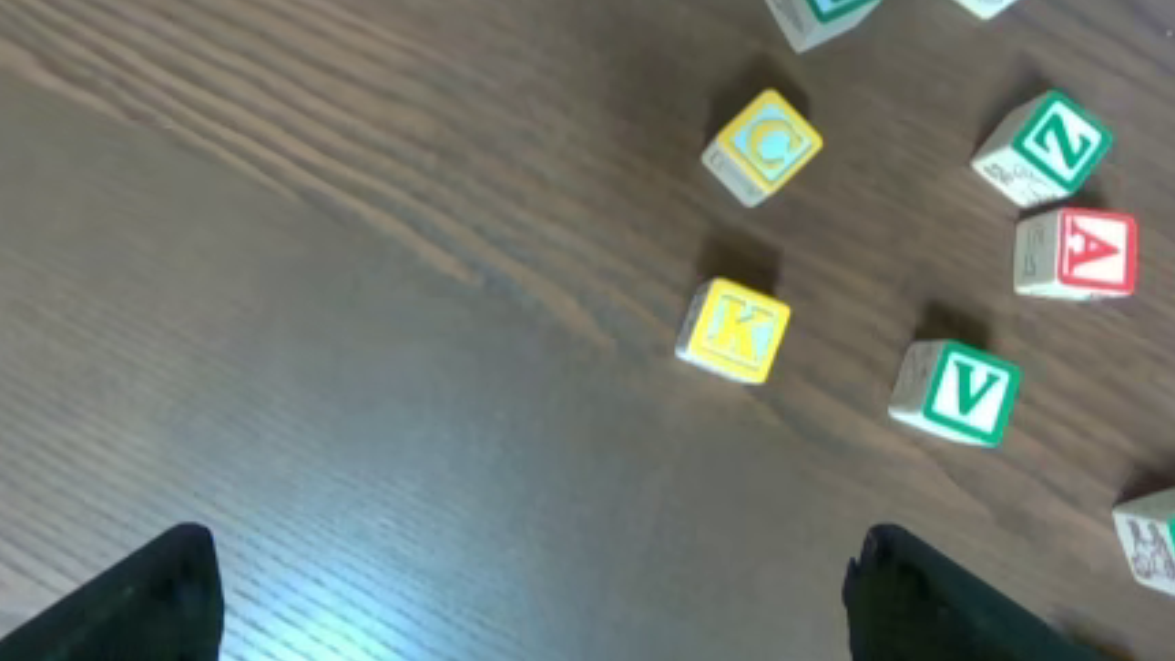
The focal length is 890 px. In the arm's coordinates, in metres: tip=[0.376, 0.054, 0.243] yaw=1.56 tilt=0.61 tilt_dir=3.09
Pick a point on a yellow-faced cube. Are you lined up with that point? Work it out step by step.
Yellow-faced cube: at (769, 143)
Going straight down, the gripper lands at: (504, 447)
Error right in the picture ≈ 0.097 m
Error up in the picture ≈ 0.113 m
Picture right, in the arm's axes = (cos(yaw), sin(yaw)) = (cos(1.56), sin(1.56)) = (0.011, 1.000)
Picture up, in the arm's axes = (-sin(yaw), cos(yaw)) = (-1.000, 0.011)
Move = error right · picture right + error up · picture up = 0.097 · (0.011, 1.000) + 0.113 · (-1.000, 0.011) = (-0.112, 0.098) m
Goal = tip + move = (0.376, 0.054) + (-0.112, 0.098) = (0.264, 0.152) m
Length of the move = √((-0.112)² + 0.098²) = 0.149 m
Lined up (within 0.02 m)? 0.149 ≥ 0.02, so no
